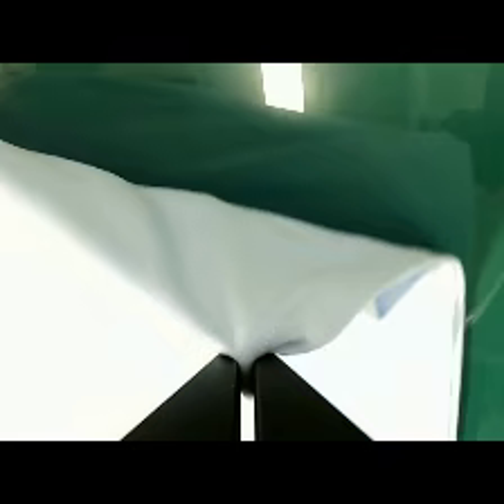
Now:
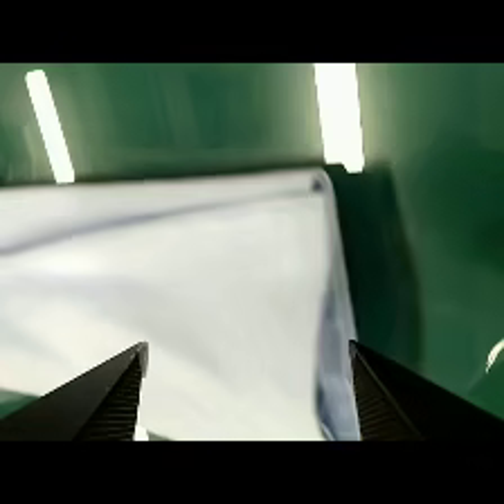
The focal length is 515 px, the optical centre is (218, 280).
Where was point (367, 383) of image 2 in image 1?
on the gripper
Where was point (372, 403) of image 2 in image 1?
on the gripper
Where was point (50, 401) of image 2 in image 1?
on the gripper
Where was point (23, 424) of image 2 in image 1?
on the gripper
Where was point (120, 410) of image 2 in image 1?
on the gripper
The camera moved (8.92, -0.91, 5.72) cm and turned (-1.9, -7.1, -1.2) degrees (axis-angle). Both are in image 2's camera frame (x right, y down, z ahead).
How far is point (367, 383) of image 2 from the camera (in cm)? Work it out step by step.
In image 1: it moves with the camera, so can't triangulate
Depth ≈ 16.2 cm
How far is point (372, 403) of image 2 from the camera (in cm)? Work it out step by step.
In image 1: it moves with the camera, so can't triangulate
Depth ≈ 15.8 cm
